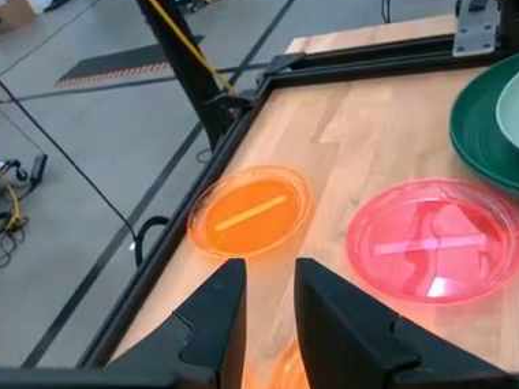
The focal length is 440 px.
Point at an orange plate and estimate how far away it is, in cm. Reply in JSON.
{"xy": [250, 210], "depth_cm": 55.8}
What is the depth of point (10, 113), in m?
4.050
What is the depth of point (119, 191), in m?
2.441
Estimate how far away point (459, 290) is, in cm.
38.2
